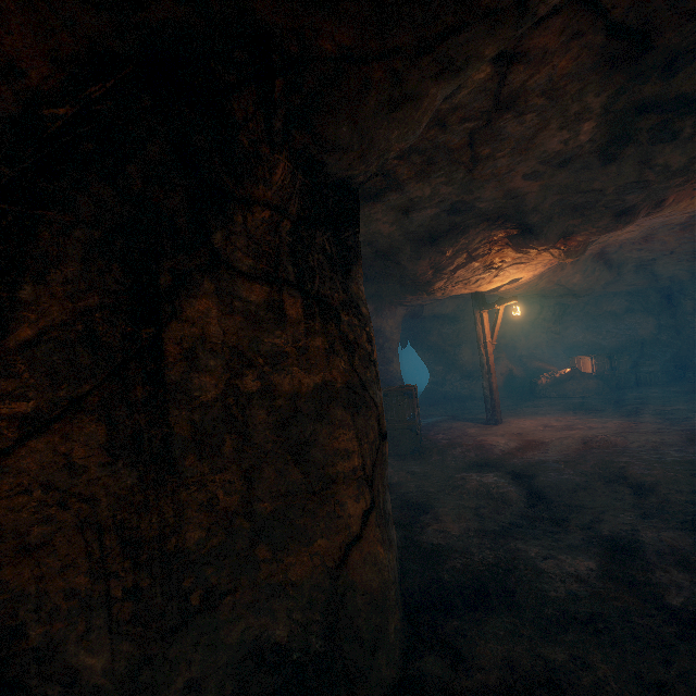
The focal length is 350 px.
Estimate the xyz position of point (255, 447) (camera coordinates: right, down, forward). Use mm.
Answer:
(-784, 839, 2936)

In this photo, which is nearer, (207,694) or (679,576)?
(207,694)

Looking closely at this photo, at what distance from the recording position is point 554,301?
19328mm

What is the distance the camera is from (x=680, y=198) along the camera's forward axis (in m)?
6.86

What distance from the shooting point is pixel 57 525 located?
2312 millimetres

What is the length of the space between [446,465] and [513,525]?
3023 mm

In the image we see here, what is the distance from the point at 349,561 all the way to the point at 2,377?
9.18ft

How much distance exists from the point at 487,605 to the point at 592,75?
5.54 metres

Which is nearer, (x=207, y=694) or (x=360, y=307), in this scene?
(x=207, y=694)

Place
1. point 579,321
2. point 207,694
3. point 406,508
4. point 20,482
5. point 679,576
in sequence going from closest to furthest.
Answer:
point 20,482, point 207,694, point 679,576, point 406,508, point 579,321

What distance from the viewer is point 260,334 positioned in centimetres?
299

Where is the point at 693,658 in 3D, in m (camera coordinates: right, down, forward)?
(2.55, 2.29, 2.57)

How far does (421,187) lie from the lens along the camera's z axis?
5.51 m

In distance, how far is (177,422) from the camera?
2654mm

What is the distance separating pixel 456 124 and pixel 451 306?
522 inches

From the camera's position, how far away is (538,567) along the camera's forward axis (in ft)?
12.7

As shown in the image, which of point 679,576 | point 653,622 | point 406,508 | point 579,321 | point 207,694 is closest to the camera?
point 207,694

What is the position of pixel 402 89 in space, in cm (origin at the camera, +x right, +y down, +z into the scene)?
(42, -198, 267)

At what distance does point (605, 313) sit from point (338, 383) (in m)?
22.7

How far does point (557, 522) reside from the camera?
492cm

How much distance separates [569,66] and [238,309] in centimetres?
412

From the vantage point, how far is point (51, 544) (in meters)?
2.32
